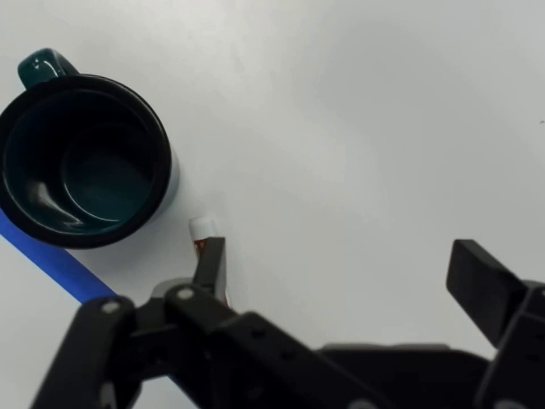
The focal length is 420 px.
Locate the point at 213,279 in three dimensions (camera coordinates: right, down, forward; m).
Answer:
(-0.018, 0.023, 0.126)

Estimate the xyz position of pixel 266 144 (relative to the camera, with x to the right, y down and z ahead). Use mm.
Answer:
(-5, -50, 345)

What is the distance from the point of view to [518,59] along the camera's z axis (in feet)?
1.211

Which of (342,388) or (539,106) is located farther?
(539,106)

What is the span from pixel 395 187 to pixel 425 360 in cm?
27.9

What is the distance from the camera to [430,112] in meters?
0.361

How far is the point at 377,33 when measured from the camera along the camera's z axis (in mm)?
354

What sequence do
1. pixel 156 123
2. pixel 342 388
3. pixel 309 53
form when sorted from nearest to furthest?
pixel 342 388 < pixel 156 123 < pixel 309 53

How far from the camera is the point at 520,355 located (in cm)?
8.6

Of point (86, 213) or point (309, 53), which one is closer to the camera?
point (86, 213)

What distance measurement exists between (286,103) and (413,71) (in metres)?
0.112

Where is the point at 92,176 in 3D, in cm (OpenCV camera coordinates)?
(-14.0, -2.2, 32.0)

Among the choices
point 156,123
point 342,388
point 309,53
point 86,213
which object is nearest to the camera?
point 342,388

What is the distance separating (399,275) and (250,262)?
12.9 cm

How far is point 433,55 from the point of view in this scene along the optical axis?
14.18 inches

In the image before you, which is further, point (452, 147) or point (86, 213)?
point (452, 147)

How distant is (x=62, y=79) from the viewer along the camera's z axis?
237mm

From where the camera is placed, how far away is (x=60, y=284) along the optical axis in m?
0.330

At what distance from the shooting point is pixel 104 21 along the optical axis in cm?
32.8

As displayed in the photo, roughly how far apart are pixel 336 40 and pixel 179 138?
6.08 inches

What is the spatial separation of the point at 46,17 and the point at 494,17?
0.371 metres

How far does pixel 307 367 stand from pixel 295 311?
278mm

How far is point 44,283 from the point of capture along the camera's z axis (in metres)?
0.328
